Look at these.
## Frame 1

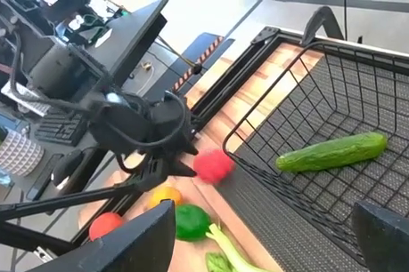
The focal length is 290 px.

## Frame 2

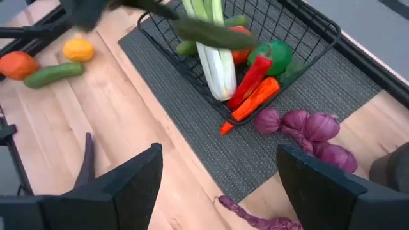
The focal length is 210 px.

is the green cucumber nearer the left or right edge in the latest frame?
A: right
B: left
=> B
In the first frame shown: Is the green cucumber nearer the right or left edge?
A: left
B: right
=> B
